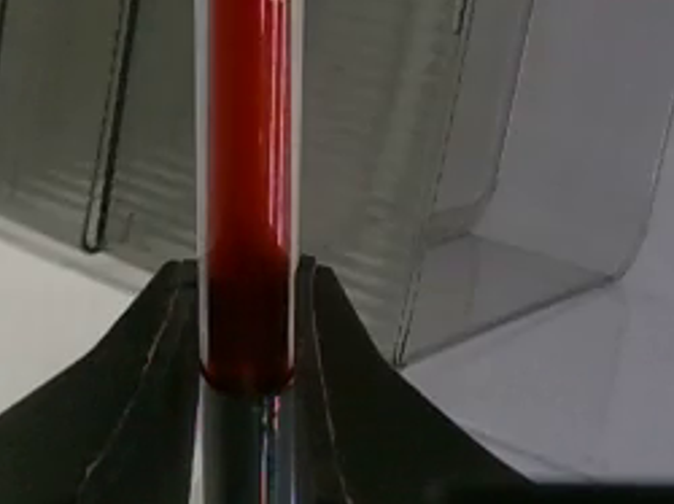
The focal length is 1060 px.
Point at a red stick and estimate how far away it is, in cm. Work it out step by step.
Position in the image: (249, 122)
Opposite edges: (198, 249), (295, 249)
Size in pixels = 295 - 198 = 97 px
True size ≈ 1.2 cm
Distance = focal length * true size / size in pixels = 1060 * 1.2 / 97 = 13.1 cm
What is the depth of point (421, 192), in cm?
26.2
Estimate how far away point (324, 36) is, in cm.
27.3
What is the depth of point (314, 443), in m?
0.085
